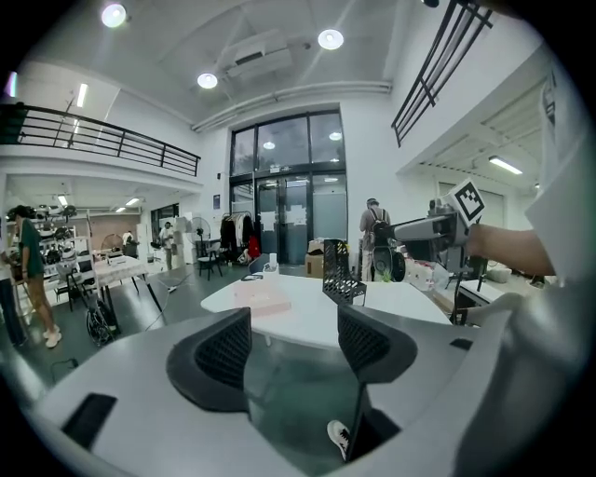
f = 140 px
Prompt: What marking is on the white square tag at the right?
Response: It has a black and white fiducial-style pattern.

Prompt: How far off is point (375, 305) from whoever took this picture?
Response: 60 centimetres

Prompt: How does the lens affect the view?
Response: It gives a wide fisheye view with curved lines and dark corners.

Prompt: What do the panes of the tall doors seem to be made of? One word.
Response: Glass

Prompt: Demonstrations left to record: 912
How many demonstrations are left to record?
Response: There are 912 demonstrations left to record.

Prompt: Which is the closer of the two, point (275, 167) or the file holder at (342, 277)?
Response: the file holder at (342, 277)

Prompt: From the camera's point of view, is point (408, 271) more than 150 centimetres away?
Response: yes

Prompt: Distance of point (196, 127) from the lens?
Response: 351 centimetres

